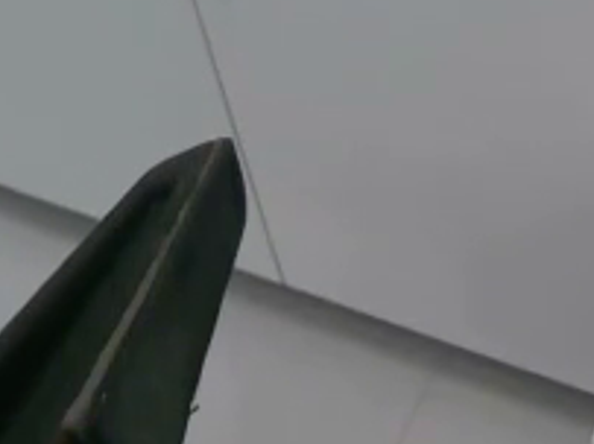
- Can you tell how far pixel x=256, y=159 is from the camera? Answer in mm.
= 796
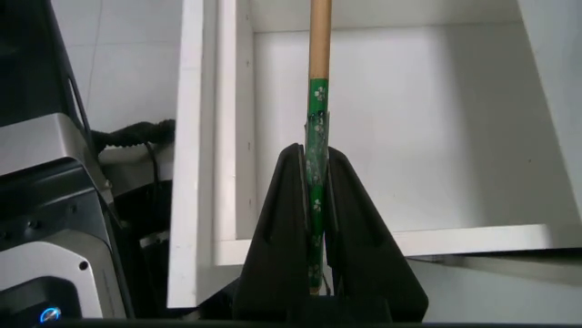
- Can you tell how far the drawer at x=227, y=137 is from the camera? Answer in mm.
= 246
